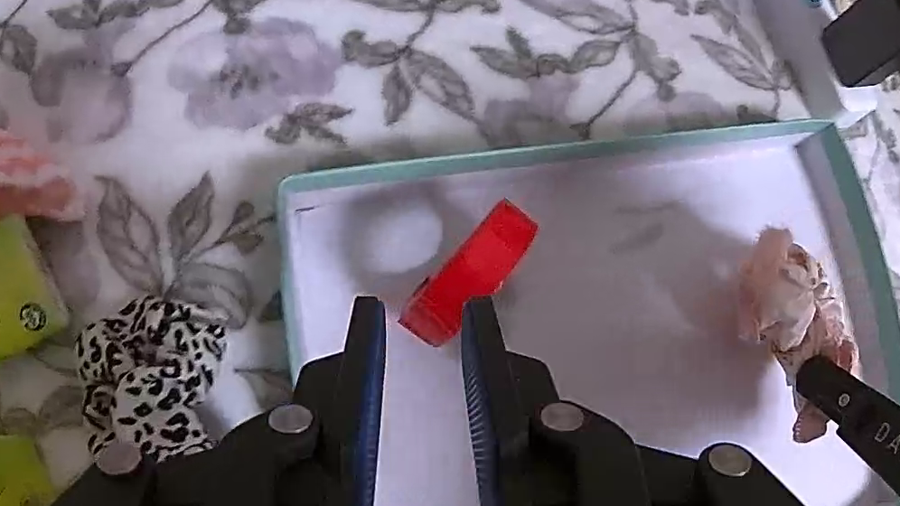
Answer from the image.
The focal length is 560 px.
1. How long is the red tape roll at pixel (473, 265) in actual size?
6 cm
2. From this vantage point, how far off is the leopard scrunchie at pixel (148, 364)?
16 cm
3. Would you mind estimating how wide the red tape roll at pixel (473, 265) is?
2 cm
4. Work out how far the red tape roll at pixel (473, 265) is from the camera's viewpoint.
18 cm
